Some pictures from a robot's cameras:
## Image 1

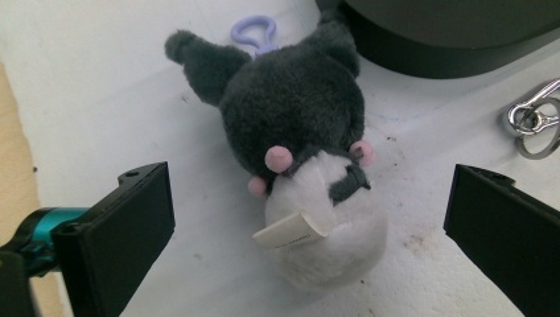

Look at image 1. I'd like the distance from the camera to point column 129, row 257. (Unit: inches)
2.8 inches
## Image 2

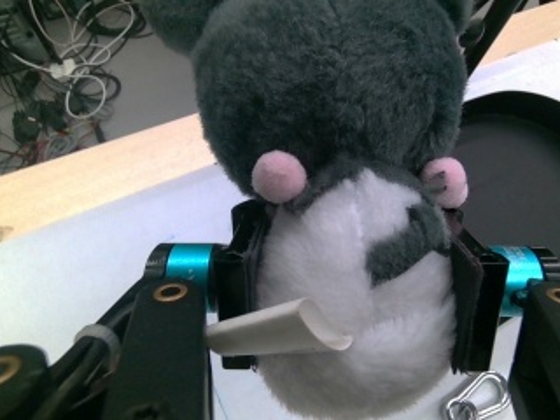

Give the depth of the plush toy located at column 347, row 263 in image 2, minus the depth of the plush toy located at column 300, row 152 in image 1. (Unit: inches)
-1.0 inches
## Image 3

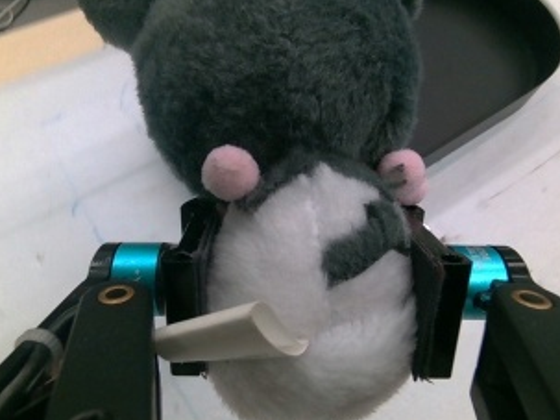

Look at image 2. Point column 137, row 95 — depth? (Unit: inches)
47.9 inches
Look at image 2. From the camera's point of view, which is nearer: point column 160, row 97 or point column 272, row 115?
point column 272, row 115
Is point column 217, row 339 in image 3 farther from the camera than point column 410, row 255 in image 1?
no
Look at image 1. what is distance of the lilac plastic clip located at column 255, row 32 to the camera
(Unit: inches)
7.0 inches
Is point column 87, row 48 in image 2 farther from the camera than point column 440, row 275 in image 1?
yes
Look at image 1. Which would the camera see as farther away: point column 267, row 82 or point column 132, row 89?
point column 132, row 89
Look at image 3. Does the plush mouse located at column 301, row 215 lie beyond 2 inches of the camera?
yes
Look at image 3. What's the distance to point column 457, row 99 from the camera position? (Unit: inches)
11.7 inches
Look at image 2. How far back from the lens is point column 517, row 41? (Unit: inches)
16.4 inches
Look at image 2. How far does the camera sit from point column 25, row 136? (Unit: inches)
42.8 inches
